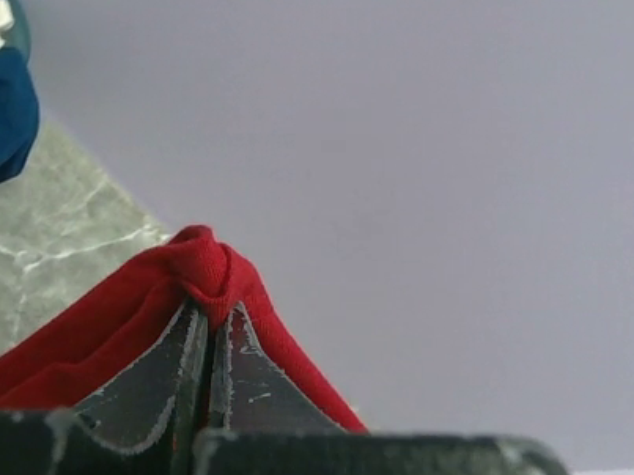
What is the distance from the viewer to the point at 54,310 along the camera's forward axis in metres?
0.571

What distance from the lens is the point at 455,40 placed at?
0.516 metres

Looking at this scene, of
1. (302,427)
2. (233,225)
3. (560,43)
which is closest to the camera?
(302,427)

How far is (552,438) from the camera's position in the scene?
935 mm

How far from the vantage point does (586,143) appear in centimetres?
57.0

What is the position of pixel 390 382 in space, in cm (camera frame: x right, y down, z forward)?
(10.4, 20.8, 89.9)

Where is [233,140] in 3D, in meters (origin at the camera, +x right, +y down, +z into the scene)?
(-0.086, -0.099, 0.625)

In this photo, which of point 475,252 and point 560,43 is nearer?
point 560,43

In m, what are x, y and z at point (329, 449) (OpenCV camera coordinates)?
(0.001, 0.011, 0.033)

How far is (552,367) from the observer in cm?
81.1

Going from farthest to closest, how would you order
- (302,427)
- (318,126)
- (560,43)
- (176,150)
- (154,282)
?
(176,150) > (318,126) > (560,43) > (154,282) > (302,427)

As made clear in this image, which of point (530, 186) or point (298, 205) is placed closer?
point (530, 186)

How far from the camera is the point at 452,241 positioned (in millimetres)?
679

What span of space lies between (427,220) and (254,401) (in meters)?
0.594

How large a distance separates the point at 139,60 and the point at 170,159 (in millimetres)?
118

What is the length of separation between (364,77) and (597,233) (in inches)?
11.25

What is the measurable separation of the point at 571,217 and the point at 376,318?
0.267 metres

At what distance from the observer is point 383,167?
2.040 feet

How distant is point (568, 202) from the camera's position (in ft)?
2.028

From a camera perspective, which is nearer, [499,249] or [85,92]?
[85,92]

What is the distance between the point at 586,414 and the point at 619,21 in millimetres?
574

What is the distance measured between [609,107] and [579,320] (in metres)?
0.288

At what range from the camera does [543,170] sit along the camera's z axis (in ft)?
1.957
